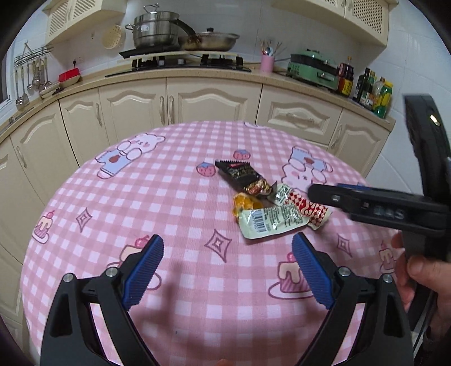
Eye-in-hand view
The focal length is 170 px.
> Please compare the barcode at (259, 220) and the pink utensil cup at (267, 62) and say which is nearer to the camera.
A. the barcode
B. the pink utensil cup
A. the barcode
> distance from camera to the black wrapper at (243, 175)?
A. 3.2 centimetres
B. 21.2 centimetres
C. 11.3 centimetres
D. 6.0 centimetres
B. 21.2 centimetres
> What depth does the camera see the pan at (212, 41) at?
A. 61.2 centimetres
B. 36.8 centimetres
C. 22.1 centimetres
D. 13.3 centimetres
A. 61.2 centimetres
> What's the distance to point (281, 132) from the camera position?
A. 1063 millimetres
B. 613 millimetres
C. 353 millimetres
C. 353 millimetres
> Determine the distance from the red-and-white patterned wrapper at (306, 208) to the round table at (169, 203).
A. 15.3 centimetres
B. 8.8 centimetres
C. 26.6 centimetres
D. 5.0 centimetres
A. 15.3 centimetres
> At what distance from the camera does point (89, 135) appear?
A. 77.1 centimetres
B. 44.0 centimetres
A. 77.1 centimetres
